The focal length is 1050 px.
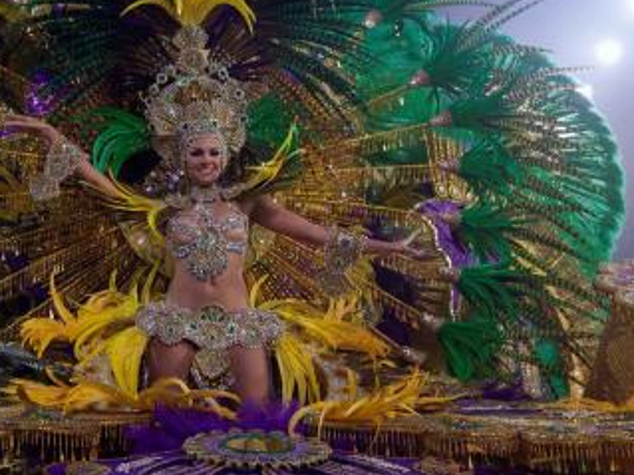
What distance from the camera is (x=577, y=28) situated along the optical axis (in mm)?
5900

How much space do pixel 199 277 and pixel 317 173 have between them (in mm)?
672

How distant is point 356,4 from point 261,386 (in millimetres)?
1229

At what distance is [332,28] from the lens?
3.10 meters

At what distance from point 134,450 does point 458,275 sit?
1135mm

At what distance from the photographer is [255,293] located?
2919 millimetres

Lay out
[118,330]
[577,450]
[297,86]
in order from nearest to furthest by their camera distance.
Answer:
1. [577,450]
2. [118,330]
3. [297,86]

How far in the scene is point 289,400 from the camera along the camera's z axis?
98.4 inches

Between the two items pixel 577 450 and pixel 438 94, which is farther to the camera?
pixel 438 94

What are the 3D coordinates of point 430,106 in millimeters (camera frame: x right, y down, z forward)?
(356, -420, 3415)

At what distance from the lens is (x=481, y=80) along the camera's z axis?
3.20m

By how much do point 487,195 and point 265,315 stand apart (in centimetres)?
87

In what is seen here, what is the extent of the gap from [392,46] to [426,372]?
1.08 m

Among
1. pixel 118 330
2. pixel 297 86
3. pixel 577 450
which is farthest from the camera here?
pixel 297 86

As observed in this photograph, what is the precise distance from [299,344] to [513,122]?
97 centimetres

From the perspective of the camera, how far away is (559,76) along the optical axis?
131 inches

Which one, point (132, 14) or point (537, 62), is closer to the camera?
point (132, 14)

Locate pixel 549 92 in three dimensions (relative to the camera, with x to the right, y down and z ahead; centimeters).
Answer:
(70, -44, 328)

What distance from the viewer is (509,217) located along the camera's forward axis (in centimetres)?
314

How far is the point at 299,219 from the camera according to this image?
2864mm

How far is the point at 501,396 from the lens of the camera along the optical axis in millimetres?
2857

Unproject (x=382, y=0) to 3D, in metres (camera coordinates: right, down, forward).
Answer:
(0.19, -0.72, 3.21)

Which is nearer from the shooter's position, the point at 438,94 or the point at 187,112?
the point at 187,112
